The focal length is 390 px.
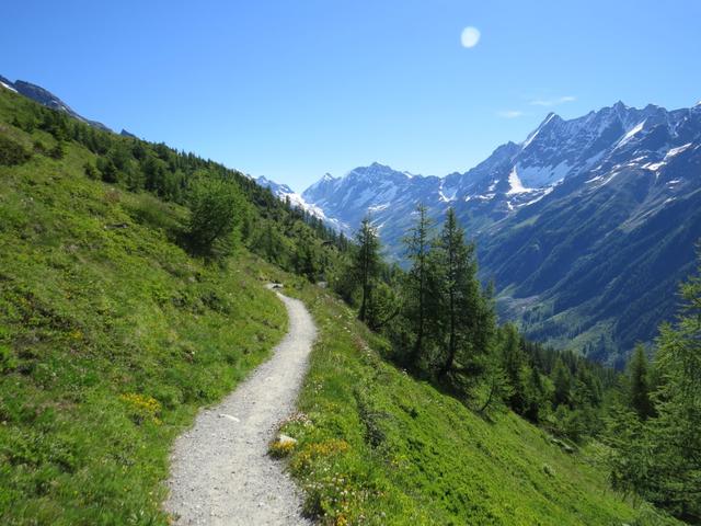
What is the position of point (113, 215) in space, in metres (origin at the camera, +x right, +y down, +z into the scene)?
(-17.82, -3.58, 29.38)

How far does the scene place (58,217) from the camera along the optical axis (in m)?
23.4

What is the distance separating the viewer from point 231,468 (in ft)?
41.2

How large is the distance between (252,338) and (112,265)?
31.1 feet

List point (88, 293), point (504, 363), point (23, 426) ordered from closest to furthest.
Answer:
point (23, 426), point (88, 293), point (504, 363)

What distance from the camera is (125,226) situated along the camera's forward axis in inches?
1137

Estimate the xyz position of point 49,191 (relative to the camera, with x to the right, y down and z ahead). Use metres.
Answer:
(-20.31, -4.85, 26.41)

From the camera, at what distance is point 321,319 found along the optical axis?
38906mm

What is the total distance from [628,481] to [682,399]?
661cm

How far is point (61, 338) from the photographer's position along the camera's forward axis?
14.2 metres

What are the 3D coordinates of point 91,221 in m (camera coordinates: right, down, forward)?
(-16.99, -2.69, 25.64)

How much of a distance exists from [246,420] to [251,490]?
5045 mm

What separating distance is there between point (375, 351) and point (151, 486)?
1029 inches

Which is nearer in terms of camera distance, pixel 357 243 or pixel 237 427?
pixel 237 427

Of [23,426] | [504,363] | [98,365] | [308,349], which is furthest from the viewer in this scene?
[504,363]

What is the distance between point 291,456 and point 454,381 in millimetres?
32232

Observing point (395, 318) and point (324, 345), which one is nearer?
point (324, 345)

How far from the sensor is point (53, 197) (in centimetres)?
2564

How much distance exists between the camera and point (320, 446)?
1319 cm

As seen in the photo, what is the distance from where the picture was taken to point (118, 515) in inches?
328

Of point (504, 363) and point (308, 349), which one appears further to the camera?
point (504, 363)

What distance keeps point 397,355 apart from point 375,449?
77.7 ft

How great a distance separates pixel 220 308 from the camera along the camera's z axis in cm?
2706
